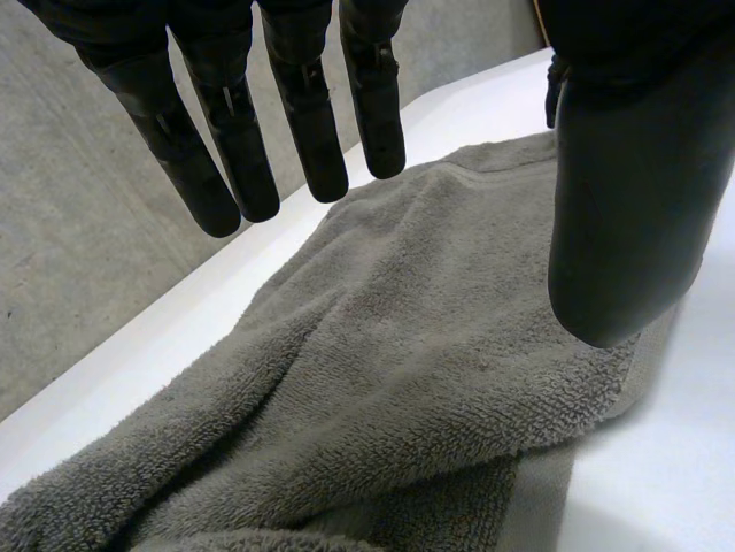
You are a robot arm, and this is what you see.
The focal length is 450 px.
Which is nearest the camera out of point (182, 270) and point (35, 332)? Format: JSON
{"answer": "point (35, 332)"}
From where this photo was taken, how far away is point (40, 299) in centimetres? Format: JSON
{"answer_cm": 58.4}
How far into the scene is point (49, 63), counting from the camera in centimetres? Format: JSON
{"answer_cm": 57.9}
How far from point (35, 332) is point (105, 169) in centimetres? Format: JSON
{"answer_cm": 23.7}
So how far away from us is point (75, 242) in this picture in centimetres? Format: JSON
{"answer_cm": 60.5}
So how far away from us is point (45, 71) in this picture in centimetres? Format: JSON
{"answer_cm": 57.6}
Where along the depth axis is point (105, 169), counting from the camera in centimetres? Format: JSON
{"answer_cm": 62.4}
